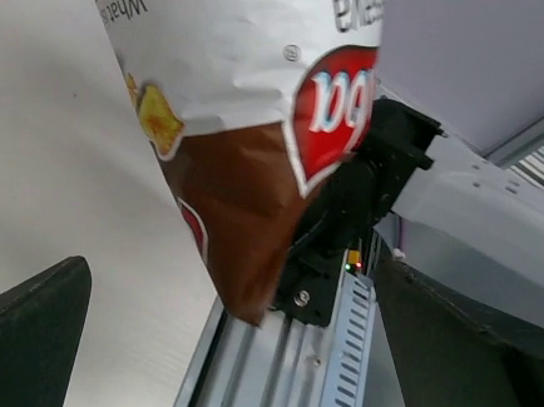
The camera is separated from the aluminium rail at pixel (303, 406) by 0.38 m.
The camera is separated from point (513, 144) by 0.72 m.
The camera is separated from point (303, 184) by 0.18 m.
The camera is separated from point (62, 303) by 0.12 m.
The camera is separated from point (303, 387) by 0.39 m.
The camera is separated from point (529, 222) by 0.35 m.
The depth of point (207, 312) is 0.38 m.
